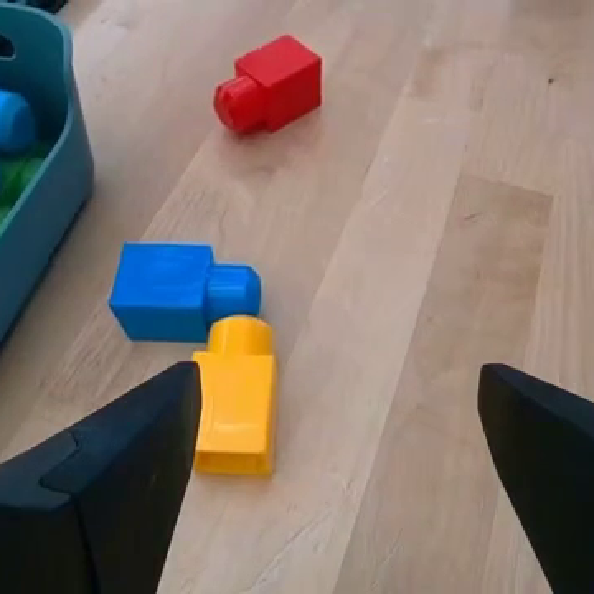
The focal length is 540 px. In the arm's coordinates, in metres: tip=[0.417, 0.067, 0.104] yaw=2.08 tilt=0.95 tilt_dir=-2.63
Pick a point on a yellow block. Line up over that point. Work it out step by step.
Yellow block: pixel (236, 363)
Where the gripper would land: (321, 518)
Gap right in the picture ≈ -0.030 m
Gap up in the picture ≈ 0.047 m
Picture right, in the arm's axes = (cos(yaw), sin(yaw)) = (cos(2.08), sin(2.08)) = (-0.487, 0.873)
Picture up, in the arm's axes = (-sin(yaw), cos(yaw)) = (-0.873, -0.487)
Move = gap right × picture right + gap up × picture up = -0.030 × (-0.487, 0.873) + 0.047 × (-0.873, -0.487) = (-0.026, -0.049) m
New position = tip + move = (0.417, 0.067) + (-0.026, -0.049) = (0.391, 0.018) m
Distance to move = √((-0.026)² + (-0.049)²) = 0.055 m
Lined up to begin with (within 0.02 m)? 0.055 ≥ 0.02, so no
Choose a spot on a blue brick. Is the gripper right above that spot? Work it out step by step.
Blue brick: pixel (177, 291)
Where the gripper would land: (321, 518)
Gap right in the picture ≈ -0.056 m
Gap up in the picture ≈ 0.080 m
Picture right, in the arm's axes = (cos(yaw), sin(yaw)) = (cos(2.08), sin(2.08)) = (-0.487, 0.873)
Picture up, in the arm's axes = (-sin(yaw), cos(yaw)) = (-0.873, -0.487)
Move = gap right × picture right + gap up × picture up = -0.056 × (-0.487, 0.873) + 0.080 × (-0.873, -0.487) = (-0.043, -0.088) m
New position = tip + move = (0.417, 0.067) + (-0.043, -0.088) = (0.374, -0.021) m
Distance to move = √((-0.043)² + (-0.088)²) = 0.098 m
Lined up (within 0.02 m)? 0.098 ≥ 0.02, so no
